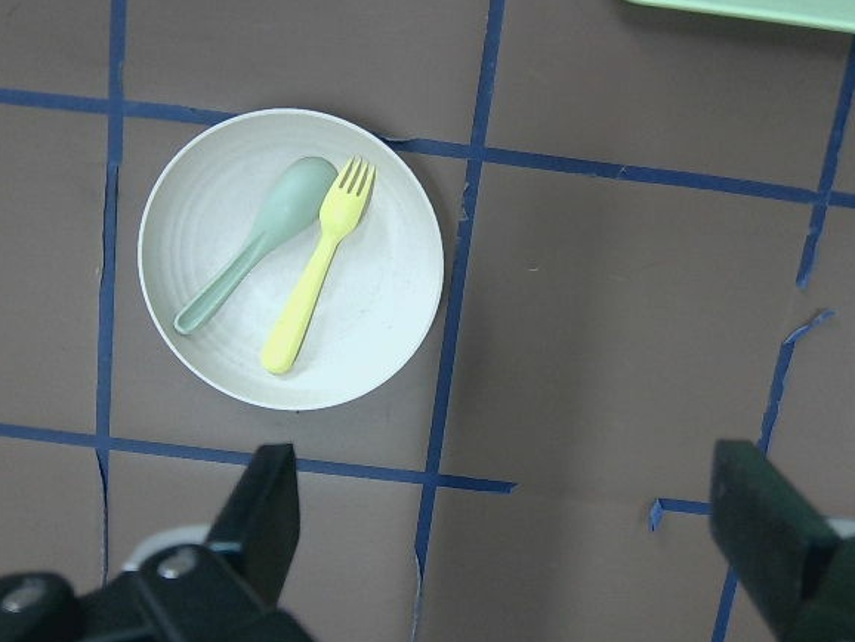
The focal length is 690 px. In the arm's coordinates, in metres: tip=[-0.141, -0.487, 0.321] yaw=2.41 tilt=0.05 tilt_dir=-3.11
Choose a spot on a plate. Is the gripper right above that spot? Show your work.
Plate: pixel (383, 287)
Going straight down, the gripper lands at: (463, 269)
Gap right in the picture ≈ -0.054 m
Gap up in the picture ≈ -0.011 m
Picture right, in the arm's axes = (cos(yaw), sin(yaw)) = (cos(2.41), sin(2.41)) = (-0.744, 0.668)
Picture up, in the arm's axes = (-sin(yaw), cos(yaw)) = (-0.668, -0.744)
Move = gap right × picture right + gap up × picture up = -0.054 × (-0.744, 0.668) + (-0.011) × (-0.668, -0.744) = (0.048, -0.028) m
Goal = tip + move = (-0.141, -0.487) + (0.048, -0.028) = (-0.093, -0.515) m
Length of the move = √(0.048² + (-0.028)²) = 0.056 m
Lined up (within 0.02 m)? 0.056 ≥ 0.02, so no
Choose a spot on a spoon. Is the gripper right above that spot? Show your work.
Spoon: pixel (256, 243)
Going straight down, the gripper lands at: (463, 269)
Gap right in the picture ≈ -0.137 m
Gap up in the picture ≈ 0.022 m
Picture right, in the arm's axes = (cos(yaw), sin(yaw)) = (cos(2.41), sin(2.41)) = (-0.744, 0.668)
Picture up, in the arm's axes = (-sin(yaw), cos(yaw)) = (-0.668, -0.744)
Move = gap right × picture right + gap up × picture up = -0.137 × (-0.744, 0.668) + 0.022 × (-0.668, -0.744) = (0.087, -0.108) m
Goal = tip + move = (-0.141, -0.487) + (0.087, -0.108) = (-0.054, -0.595) m
Length of the move = √(0.087² + (-0.108)²) = 0.139 m
Lined up (within 0.02 m)? 0.139 ≥ 0.02, so no
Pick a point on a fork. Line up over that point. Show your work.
Fork: pixel (315, 272)
Going straight down, the gripper lands at: (463, 269)
Gap right in the picture ≈ -0.099 m
Gap up in the picture ≈ 0.001 m
Picture right, in the arm's axes = (cos(yaw), sin(yaw)) = (cos(2.41), sin(2.41)) = (-0.744, 0.668)
Picture up, in the arm's axes = (-sin(yaw), cos(yaw)) = (-0.668, -0.744)
Move = gap right × picture right + gap up × picture up = -0.099 × (-0.744, 0.668) + 0.001 × (-0.668, -0.744) = (0.073, -0.067) m
Goal = tip + move = (-0.141, -0.487) + (0.073, -0.067) = (-0.068, -0.554) m
Length of the move = √(0.073² + (-0.067)²) = 0.099 m
Lined up to begin with (within 0.02 m)? 0.099 ≥ 0.02, so no
